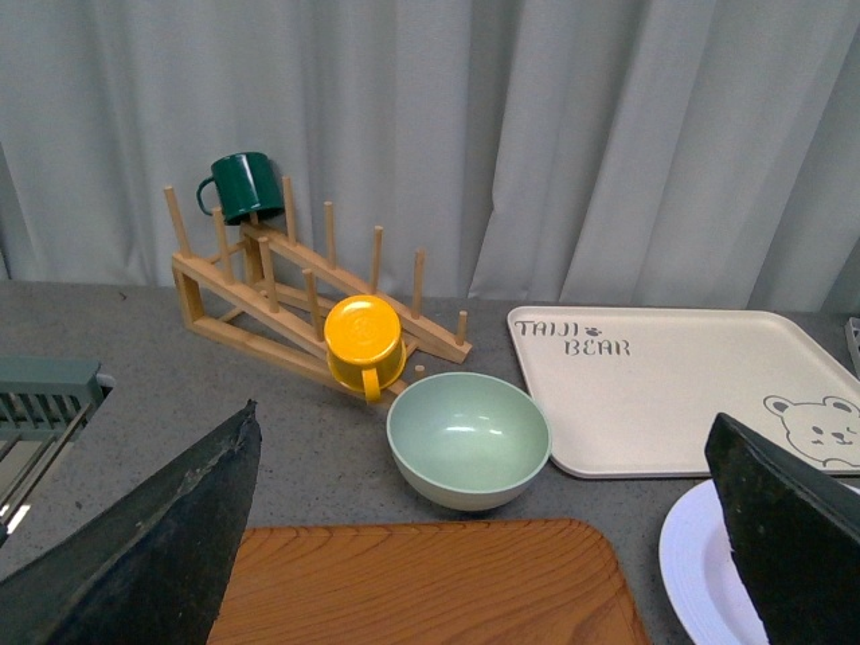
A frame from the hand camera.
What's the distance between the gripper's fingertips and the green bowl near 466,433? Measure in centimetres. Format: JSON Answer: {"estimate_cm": 40.5}
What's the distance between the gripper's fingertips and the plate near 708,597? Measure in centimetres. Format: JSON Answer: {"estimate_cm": 35.5}
